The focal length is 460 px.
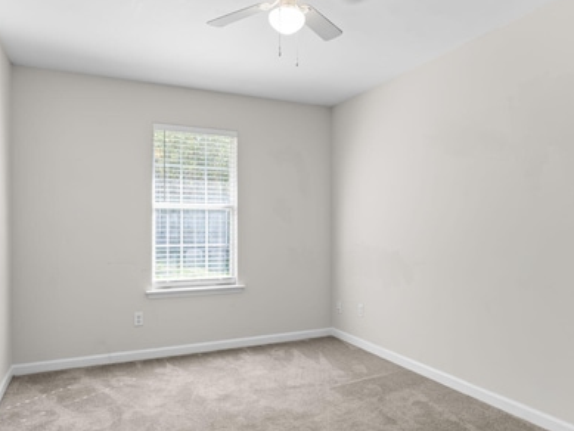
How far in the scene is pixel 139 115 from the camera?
4348 mm

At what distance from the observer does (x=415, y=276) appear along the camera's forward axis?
3934 mm

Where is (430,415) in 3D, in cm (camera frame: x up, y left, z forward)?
(-131, -94, 302)

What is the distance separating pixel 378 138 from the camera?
443cm

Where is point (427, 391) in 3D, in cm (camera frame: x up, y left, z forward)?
(-131, -105, 343)

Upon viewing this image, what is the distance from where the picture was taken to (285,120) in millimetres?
4976

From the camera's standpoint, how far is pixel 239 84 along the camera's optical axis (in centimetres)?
443

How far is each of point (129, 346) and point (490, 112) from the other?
3605mm

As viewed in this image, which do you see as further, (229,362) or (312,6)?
(229,362)

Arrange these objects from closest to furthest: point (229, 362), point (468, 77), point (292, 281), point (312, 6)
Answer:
point (312, 6), point (468, 77), point (229, 362), point (292, 281)

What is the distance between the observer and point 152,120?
4.40m

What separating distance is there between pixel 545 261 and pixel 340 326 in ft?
8.51

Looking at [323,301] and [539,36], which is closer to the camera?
[539,36]

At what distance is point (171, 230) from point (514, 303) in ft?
9.91

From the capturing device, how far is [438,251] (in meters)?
3.68

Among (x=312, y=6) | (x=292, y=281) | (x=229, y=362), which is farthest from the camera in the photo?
(x=292, y=281)

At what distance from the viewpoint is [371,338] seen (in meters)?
4.51

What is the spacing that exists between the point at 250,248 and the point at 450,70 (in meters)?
2.52

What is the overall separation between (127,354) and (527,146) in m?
3.69

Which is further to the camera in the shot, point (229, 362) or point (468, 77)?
point (229, 362)

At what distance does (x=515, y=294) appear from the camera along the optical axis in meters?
3.02

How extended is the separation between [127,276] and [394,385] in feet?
8.26

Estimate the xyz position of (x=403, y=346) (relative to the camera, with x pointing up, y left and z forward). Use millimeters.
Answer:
(-1148, -1028, 4055)
